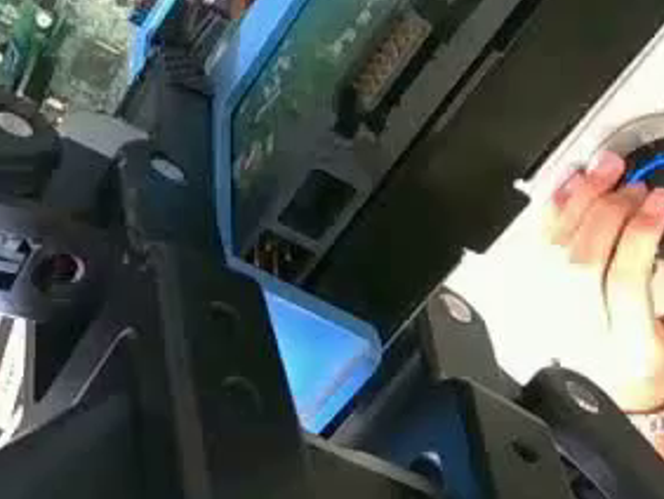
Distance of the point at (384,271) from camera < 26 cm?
yes

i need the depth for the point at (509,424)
around 9.8 cm

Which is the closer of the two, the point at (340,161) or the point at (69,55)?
the point at (340,161)

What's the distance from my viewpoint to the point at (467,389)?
around 10.2 cm

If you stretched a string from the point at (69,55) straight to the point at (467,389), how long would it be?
around 38.8 cm

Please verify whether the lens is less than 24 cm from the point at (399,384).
yes

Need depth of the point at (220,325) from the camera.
around 8.6 cm

